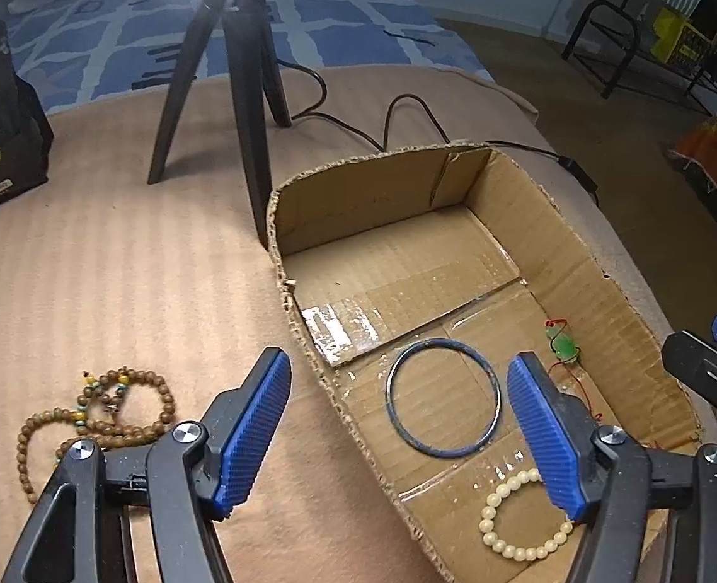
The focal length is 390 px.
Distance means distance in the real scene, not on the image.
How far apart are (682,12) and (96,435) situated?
2244 mm

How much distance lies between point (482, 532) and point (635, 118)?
174.7 cm

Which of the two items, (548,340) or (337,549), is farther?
(548,340)

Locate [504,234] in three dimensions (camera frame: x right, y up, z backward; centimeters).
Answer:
(10.6, 4.1, -26.5)

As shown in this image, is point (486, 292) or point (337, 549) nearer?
point (337, 549)

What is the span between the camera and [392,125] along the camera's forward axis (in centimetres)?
33.2

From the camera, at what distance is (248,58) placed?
0.589 ft

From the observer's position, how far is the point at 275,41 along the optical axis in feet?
1.37

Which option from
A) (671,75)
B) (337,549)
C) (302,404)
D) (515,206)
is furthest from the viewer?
(671,75)

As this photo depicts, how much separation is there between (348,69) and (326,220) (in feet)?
0.81

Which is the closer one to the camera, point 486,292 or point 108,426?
point 108,426

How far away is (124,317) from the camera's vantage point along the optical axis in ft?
0.69

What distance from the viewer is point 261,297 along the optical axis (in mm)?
234

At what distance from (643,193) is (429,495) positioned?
1190 millimetres

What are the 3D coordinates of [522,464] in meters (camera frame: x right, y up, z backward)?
(0.091, -0.102, -0.193)

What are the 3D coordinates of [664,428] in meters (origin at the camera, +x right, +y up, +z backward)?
(0.190, -0.094, -0.179)

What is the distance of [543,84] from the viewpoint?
1164 mm

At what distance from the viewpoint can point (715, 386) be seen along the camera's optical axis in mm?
90

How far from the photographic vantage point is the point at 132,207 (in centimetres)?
25.0

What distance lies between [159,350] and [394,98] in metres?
0.29

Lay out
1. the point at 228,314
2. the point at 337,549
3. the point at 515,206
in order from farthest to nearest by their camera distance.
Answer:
the point at 515,206 > the point at 228,314 > the point at 337,549

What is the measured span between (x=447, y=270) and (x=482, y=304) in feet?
0.11

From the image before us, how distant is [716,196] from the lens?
0.94m
